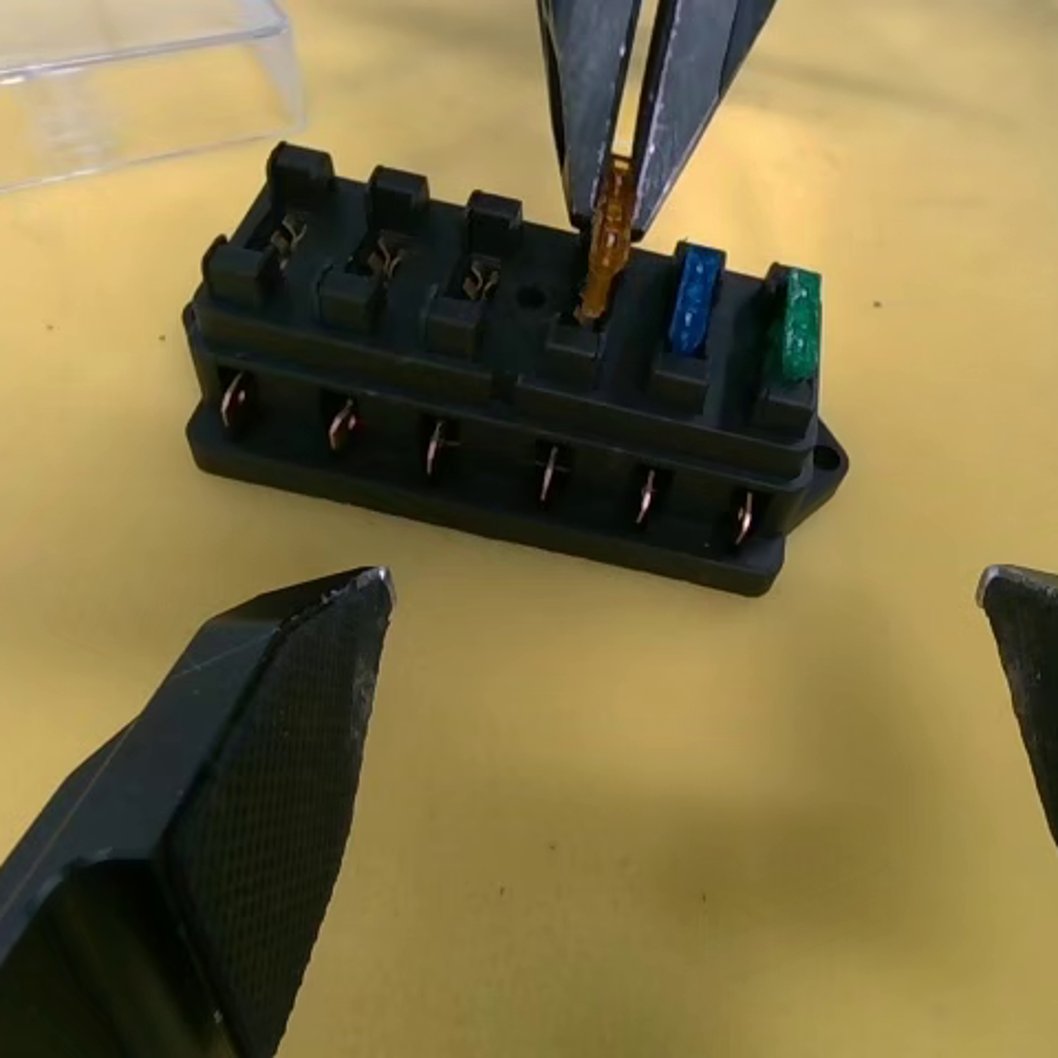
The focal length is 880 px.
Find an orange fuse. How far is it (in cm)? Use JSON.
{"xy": [607, 258], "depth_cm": 11.8}
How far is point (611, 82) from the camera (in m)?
0.112
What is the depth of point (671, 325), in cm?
12.4
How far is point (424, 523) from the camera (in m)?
0.139
